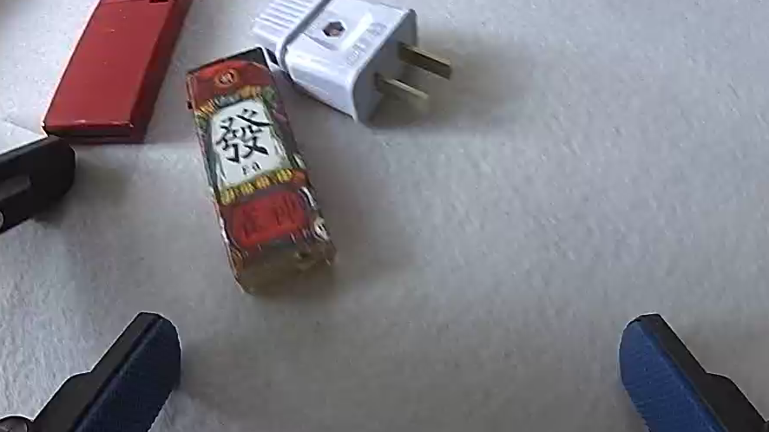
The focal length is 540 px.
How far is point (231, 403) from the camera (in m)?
0.104
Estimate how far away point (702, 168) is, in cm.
13.8
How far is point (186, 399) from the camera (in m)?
0.104
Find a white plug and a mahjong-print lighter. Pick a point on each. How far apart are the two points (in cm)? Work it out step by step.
White plug: at (347, 55), depth ≈ 13.3 cm
Mahjong-print lighter: at (260, 170), depth ≈ 12.4 cm
Offset in the image plane ≈ 3.5 cm
Depth offset = 13.3 - 12.4 = 0.9 cm
Distance = √(offset in the image plane² + depth offset²) = √(3.5² + 0.9²) = 3.6 cm
